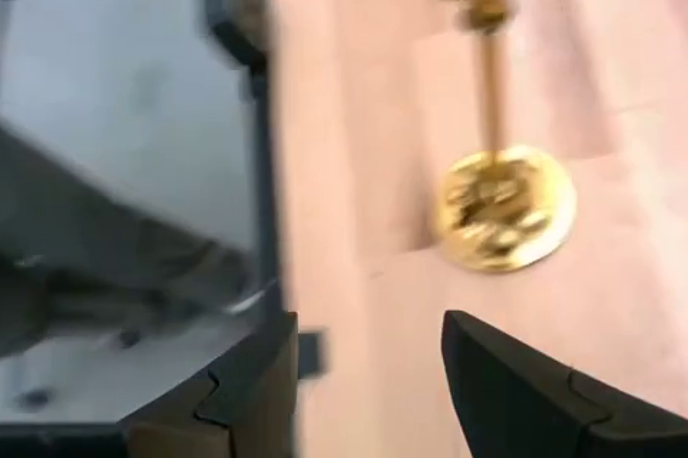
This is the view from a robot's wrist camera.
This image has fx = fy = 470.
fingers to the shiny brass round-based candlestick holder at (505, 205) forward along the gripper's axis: 13 centimeters.
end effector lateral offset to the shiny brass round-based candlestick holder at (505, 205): 8 centimeters right.
